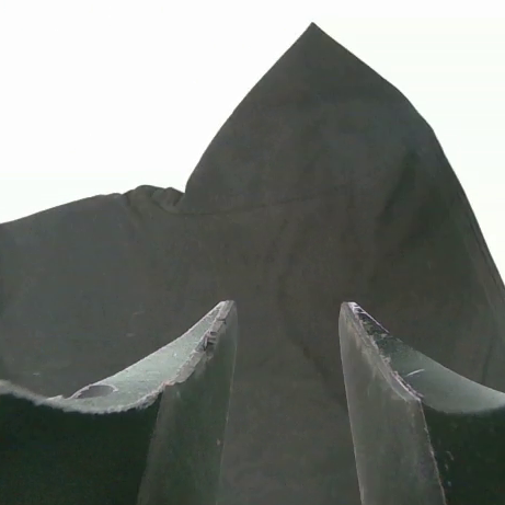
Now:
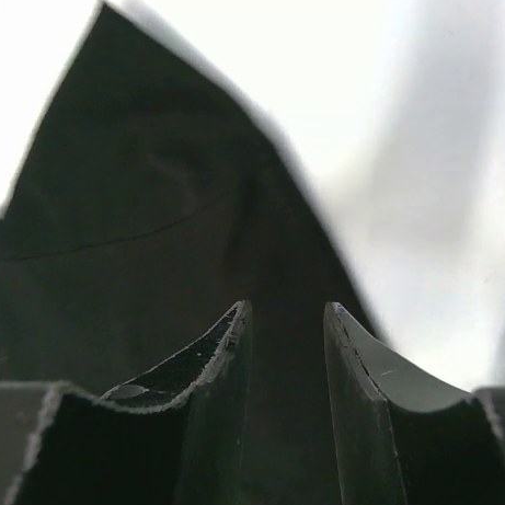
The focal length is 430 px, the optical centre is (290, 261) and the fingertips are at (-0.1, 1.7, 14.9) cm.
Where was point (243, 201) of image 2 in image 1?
[402, 170]
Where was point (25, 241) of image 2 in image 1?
[202, 201]
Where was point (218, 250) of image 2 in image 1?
[374, 211]
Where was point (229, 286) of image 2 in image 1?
[378, 242]
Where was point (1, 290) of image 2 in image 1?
[166, 246]
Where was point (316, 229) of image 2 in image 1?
[459, 195]
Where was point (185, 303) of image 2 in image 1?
[336, 257]
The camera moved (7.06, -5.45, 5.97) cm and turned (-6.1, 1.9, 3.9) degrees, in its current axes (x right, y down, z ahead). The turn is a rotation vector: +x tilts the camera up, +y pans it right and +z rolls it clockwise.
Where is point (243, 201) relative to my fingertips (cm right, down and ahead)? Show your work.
Same point in image 1: (402, 170)
Lens distortion: small
With the camera's turn undone = (402, 170) rotated by (6.1, -1.9, -3.9) degrees = (382, 115)
Parallax in x = 382 − 243 = 139 px
Pixels from centre = 382 − 290 = 92 px
Depth = (focal length × move right − pixels from centre × move ahead) ÷ parallax = (430 × 7.06 − 92 × 5.97) ÷ 139 = (3035.8 − 549.24) ÷ 139 = 2486.56 ÷ 139 = 17.9 cm
Right of the camera = (x − centre x) × depth ÷ focal length = (243 − 290) × 17.9 ÷ 430 = -2.0 cm
Down from the camera = (y − centre y) × depth ÷ focal length = (201 − 261) × 17.9 ÷ 430 = -2.5 cm
From the fingertips = (right, down, depth) − fingertips = (-2.0, -2.5, 17.9) − (-0.1, 1.7, 14.9) = (-1.9, -4.2, 3.0) cm
Between the fingers? no
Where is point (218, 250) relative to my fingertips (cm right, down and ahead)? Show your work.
Same point in image 1: (374, 211)
Lens distortion: small
With the camera's turn undone = (374, 211) rotated by (6.1, -1.9, -3.9) degrees = (356, 159)
Parallax in x = 356 − 218 = 138 px
Pixels from centre = 356 − 290 = 66 px
Depth = (focal length × move right − pixels from centre × move ahead) ÷ parallax = (430 × 7.06 − 66 × 5.97) ÷ 138 = (3035.8 − 394.02) ÷ 138 = 2641.78 ÷ 138 = 19.1 cm
Right of the camera = (x − centre x) × depth ÷ focal length = (218 − 290) × 19.1 ÷ 430 = -3.2 cm
Down from the camera = (y − centre y) × depth ÷ focal length = (250 − 261) × 19.1 ÷ 430 = -0.5 cm
From the fingertips = (right, down, depth) − fingertips = (-3.2, -0.5, 19.1) − (-0.1, 1.7, 14.9) = (-3.1, -2.2, 4.2) cm
Between the fingers? no
